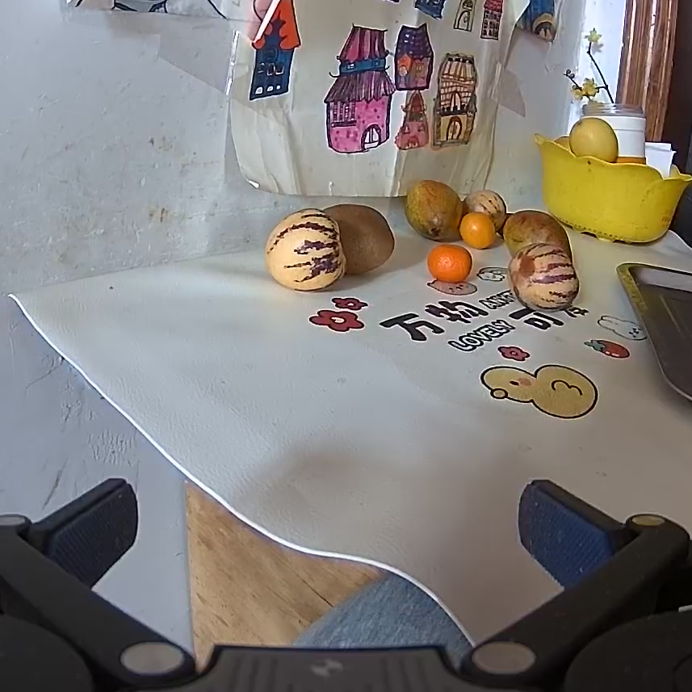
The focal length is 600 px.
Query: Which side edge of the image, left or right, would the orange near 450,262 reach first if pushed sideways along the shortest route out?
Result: right
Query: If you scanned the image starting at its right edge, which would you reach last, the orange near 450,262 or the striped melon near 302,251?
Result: the striped melon
